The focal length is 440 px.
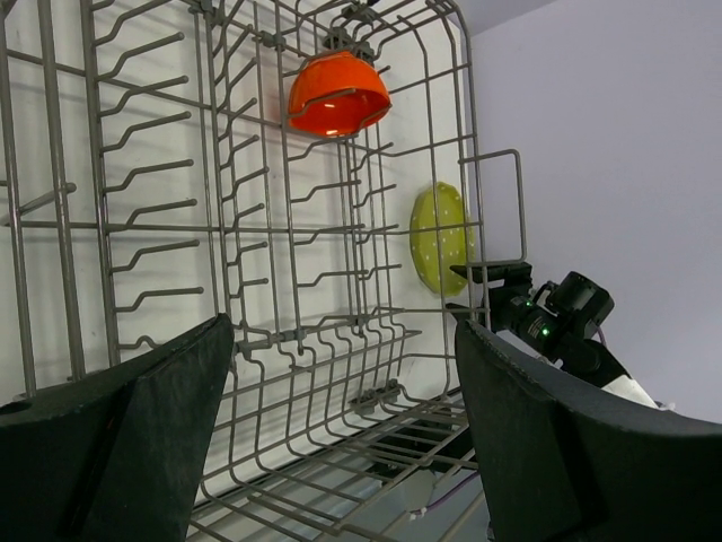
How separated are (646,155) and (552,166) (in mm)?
151

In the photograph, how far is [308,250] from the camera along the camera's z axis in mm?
506

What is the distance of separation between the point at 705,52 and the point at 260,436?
2.783ft

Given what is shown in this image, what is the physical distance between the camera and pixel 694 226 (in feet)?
2.28

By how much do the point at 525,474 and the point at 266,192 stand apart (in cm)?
40.6

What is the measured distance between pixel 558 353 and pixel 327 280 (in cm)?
32.4

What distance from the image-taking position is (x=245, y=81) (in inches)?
17.09

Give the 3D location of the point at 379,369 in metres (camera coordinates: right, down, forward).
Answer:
(0.027, 0.130, 0.602)

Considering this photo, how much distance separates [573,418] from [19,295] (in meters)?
0.35

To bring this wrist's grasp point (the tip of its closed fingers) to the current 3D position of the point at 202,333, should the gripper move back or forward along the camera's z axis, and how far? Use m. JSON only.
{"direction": "back", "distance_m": 0.025}

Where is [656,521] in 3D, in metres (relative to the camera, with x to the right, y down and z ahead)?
(0.036, 0.030, 0.053)

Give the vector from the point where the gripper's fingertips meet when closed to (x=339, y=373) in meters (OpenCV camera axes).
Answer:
(-0.019, 0.102, 0.384)

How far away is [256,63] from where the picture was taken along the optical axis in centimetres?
44.4

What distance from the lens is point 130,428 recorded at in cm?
8.5

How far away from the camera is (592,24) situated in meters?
0.77

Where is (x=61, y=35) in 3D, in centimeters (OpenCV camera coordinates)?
(-21.6, -17.2, 31.6)

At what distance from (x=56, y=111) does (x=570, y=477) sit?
1.253 feet

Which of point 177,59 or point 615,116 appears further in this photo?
point 615,116

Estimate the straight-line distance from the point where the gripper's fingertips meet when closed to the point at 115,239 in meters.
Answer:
0.27

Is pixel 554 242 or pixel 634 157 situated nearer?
pixel 634 157

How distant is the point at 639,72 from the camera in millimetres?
733

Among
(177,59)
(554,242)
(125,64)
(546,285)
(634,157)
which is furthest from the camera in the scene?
(554,242)

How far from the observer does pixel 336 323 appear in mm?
536

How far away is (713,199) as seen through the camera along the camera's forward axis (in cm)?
67.8

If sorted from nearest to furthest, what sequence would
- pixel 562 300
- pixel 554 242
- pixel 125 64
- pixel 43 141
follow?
pixel 43 141
pixel 125 64
pixel 562 300
pixel 554 242

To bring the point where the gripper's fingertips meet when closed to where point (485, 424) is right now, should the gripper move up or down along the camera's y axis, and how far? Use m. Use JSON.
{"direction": "down", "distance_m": 0.021}

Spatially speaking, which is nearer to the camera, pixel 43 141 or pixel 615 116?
pixel 43 141
